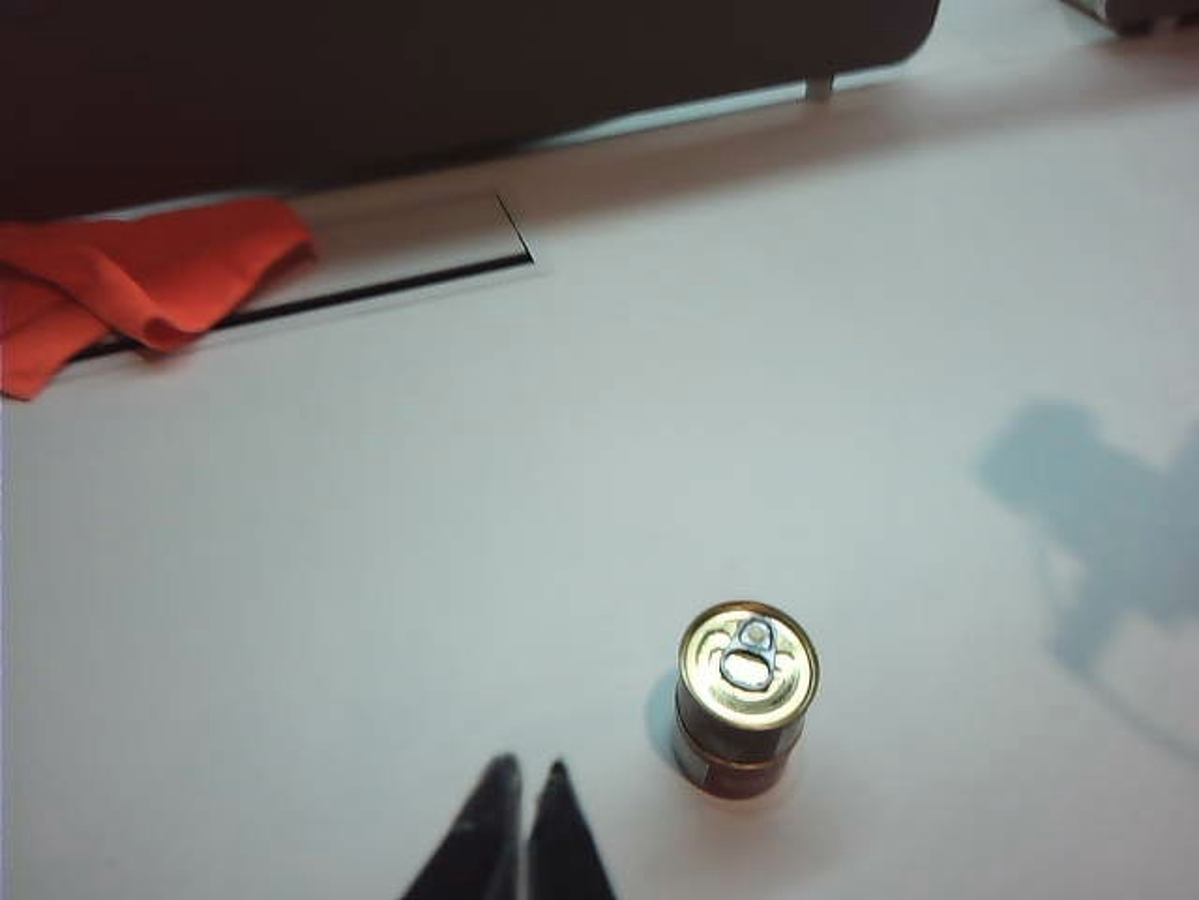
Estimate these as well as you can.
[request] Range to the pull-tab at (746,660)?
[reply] 34.0 cm from the camera.
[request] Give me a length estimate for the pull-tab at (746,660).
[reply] I'd say 2.8 cm.
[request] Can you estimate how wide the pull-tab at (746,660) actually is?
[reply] Close to 2.0 cm.
